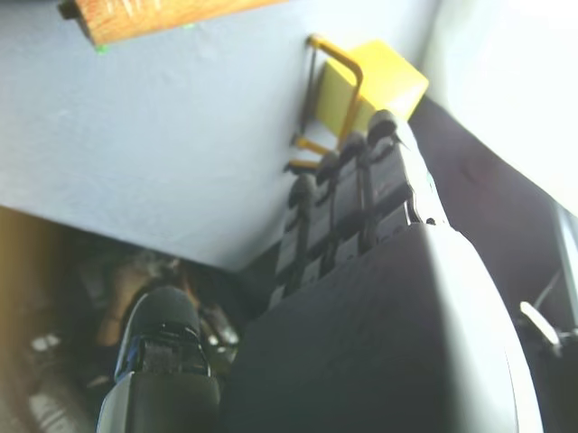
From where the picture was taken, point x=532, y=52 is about 36 cm away.
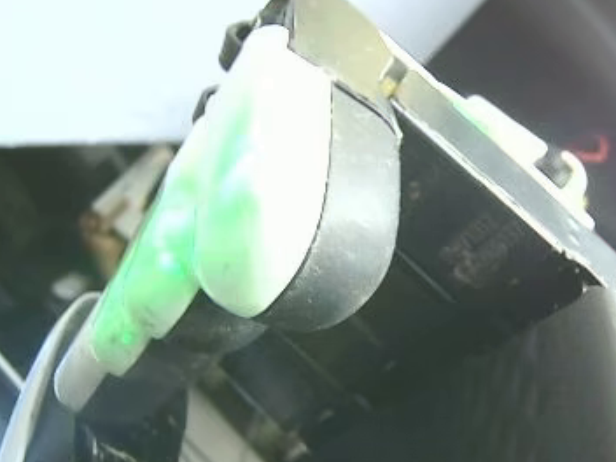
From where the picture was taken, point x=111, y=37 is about 30 cm away.
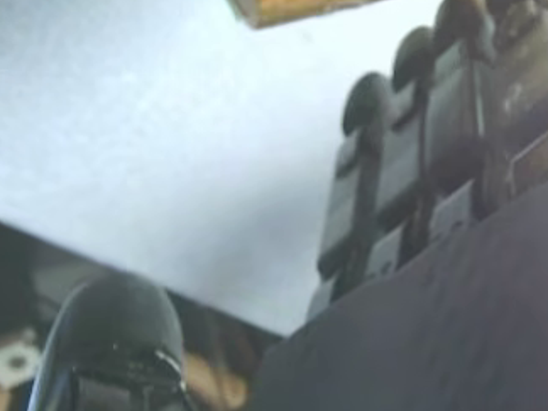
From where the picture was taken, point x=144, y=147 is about 28 cm away.
